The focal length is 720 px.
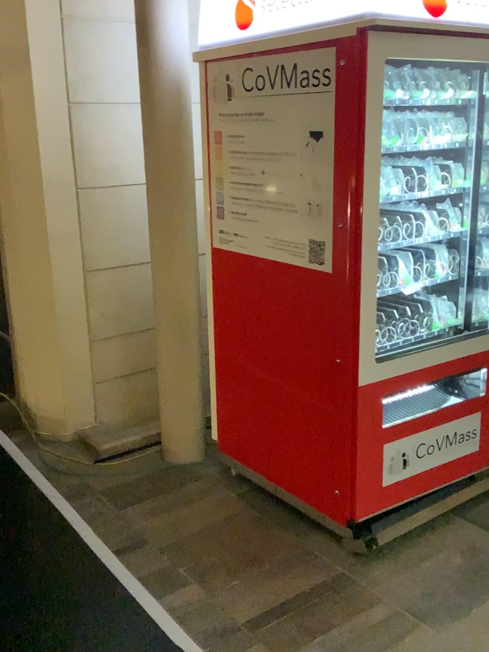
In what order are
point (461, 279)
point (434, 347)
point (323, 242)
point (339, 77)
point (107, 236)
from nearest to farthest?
point (339, 77)
point (323, 242)
point (434, 347)
point (107, 236)
point (461, 279)

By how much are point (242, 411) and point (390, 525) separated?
0.77 m

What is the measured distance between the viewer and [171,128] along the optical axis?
9.65ft

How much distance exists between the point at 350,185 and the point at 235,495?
1.50 meters

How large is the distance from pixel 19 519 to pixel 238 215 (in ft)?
4.73

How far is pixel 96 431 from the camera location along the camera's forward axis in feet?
12.2

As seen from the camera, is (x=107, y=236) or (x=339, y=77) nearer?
(x=339, y=77)

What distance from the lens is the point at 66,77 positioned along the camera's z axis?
3.28 metres

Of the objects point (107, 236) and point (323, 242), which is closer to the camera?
point (323, 242)

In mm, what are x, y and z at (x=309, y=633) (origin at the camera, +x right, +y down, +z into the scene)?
(203, 961, 2267)

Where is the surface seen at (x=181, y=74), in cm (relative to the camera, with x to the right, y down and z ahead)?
(-26, -102, 288)

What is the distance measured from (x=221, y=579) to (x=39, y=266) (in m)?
1.73

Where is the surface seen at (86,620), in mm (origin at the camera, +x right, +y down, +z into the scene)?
(-490, 915, 2263)

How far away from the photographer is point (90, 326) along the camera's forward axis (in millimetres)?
3644

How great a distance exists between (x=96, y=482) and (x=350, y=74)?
6.77ft

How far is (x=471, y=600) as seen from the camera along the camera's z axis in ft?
7.84

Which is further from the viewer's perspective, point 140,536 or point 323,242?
point 140,536

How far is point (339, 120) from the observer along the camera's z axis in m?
2.27

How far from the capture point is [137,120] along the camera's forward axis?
343 centimetres

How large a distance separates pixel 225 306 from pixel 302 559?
106cm

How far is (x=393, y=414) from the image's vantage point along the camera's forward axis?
278 centimetres

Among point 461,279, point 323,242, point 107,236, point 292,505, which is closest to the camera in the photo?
point 323,242

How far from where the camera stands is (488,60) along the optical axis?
8.45 ft
